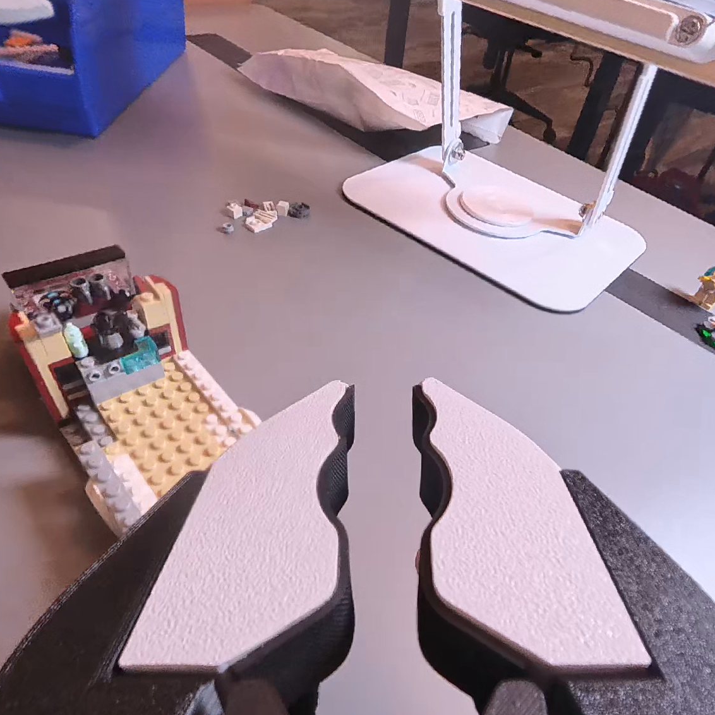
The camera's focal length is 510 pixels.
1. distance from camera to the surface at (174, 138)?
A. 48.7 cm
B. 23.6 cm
A
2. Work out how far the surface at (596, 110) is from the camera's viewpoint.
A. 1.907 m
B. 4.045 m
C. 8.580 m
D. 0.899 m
A
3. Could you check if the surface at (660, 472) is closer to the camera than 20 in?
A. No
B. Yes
B
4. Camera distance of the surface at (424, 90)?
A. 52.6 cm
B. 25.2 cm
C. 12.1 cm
A
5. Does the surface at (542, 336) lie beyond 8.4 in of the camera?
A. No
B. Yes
B
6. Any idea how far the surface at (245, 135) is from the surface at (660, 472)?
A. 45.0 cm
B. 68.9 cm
A
